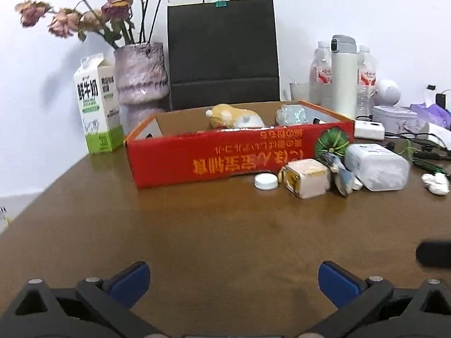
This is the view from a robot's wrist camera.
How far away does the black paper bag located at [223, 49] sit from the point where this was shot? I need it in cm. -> Around 52.7 cm.
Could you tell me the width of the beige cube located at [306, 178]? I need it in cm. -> Around 5.7 cm.
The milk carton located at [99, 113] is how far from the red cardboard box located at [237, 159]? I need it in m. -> Around 0.366 m.
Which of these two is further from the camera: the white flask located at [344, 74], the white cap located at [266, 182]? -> The white flask.
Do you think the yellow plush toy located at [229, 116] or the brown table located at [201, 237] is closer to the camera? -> The brown table.
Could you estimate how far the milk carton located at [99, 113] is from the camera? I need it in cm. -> Around 50.7 cm.
